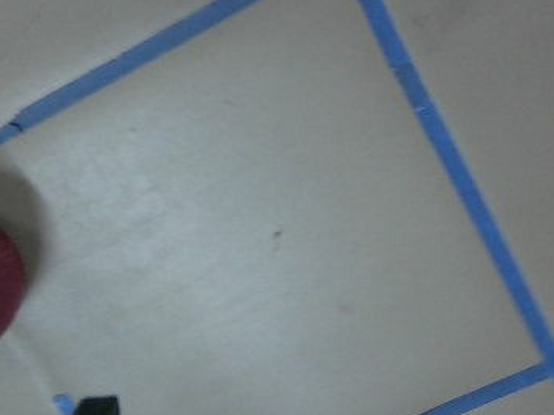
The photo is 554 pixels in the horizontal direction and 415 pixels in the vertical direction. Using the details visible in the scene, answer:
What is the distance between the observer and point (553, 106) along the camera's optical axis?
33.9cm

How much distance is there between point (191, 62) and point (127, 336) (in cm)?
15.3

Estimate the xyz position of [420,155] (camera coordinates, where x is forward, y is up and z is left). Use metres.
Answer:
(0.351, 0.025, -0.069)

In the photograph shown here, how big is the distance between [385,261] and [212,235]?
88 mm

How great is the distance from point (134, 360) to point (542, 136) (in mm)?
239

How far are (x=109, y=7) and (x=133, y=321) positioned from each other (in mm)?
163

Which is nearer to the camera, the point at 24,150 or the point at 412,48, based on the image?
the point at 412,48

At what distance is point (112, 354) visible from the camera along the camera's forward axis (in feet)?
1.318

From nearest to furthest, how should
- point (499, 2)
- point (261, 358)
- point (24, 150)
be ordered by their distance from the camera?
1. point (499, 2)
2. point (24, 150)
3. point (261, 358)

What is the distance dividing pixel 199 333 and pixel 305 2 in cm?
18.0

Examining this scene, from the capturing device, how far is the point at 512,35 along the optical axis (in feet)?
1.076

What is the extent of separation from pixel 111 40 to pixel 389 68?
13.1 cm

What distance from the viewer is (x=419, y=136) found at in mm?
348

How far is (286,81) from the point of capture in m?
0.342

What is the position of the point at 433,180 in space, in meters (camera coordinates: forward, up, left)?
(0.355, 0.013, -0.076)

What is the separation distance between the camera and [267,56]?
0.338 meters

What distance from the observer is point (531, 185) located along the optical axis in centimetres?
35.3

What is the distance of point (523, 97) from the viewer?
1.108 feet

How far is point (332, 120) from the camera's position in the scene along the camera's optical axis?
0.348 m

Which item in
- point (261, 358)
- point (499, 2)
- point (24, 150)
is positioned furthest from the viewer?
point (261, 358)

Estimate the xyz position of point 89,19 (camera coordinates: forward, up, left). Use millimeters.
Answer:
(337, 88, 88)

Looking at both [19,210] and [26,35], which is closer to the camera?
[26,35]

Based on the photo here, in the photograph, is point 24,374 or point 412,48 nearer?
point 412,48
